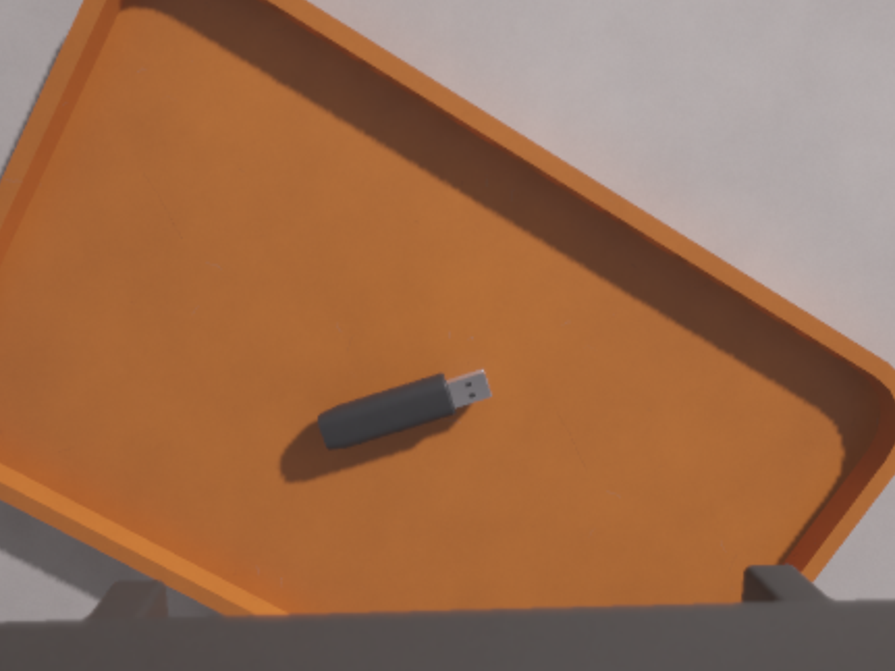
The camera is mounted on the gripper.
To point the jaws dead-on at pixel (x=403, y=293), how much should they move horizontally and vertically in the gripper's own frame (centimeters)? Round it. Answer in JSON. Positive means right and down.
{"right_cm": -1, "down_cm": -4}
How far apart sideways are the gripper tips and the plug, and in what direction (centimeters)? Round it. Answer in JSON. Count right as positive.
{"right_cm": -1}
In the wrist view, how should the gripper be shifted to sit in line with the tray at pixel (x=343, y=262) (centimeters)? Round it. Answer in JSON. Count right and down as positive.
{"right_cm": -3, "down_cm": -5}
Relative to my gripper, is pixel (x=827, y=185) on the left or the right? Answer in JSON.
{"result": "right"}
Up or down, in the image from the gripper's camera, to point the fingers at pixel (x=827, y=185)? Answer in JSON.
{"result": "up"}
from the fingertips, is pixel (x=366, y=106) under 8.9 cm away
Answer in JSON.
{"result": false}
